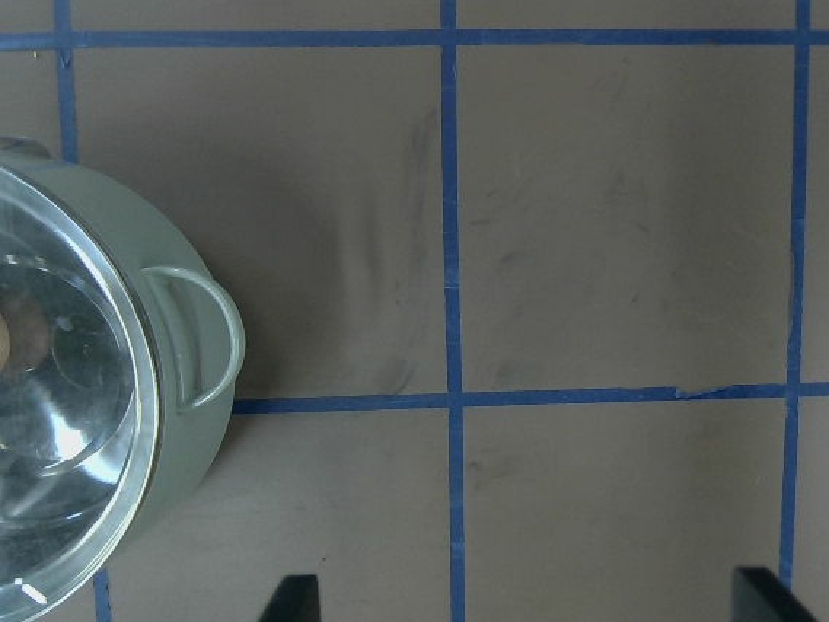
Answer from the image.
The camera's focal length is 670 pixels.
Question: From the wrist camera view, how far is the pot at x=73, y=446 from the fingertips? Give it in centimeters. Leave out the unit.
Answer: 34.3

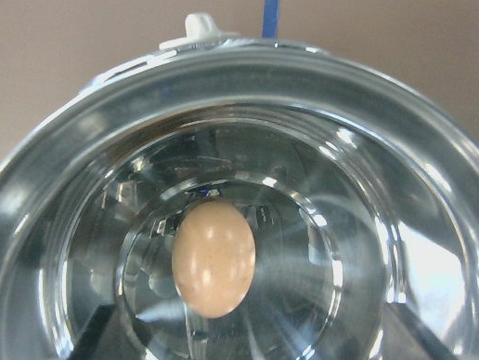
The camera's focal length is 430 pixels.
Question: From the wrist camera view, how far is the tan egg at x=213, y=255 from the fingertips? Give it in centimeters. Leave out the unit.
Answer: 5.1

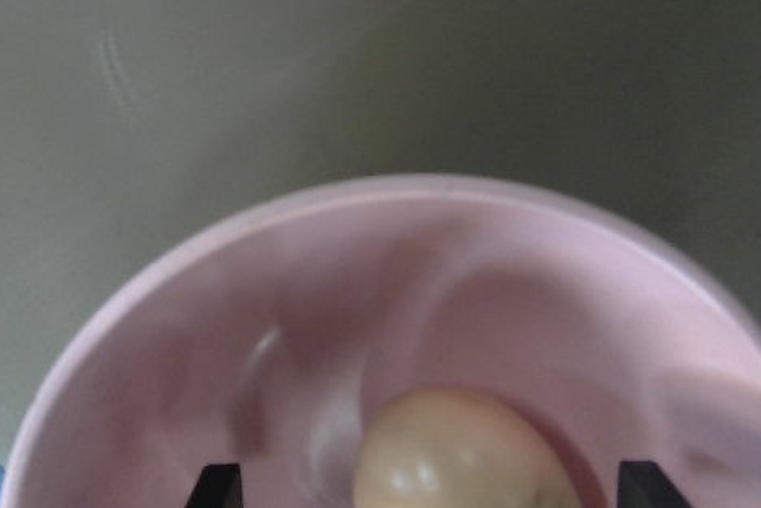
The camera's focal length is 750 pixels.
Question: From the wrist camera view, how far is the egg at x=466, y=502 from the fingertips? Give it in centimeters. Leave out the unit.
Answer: 2.6

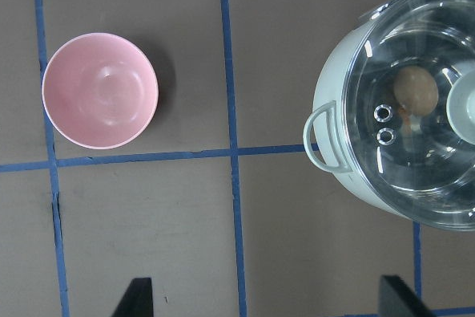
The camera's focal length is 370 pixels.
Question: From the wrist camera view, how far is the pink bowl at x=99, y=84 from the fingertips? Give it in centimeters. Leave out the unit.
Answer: 39.3

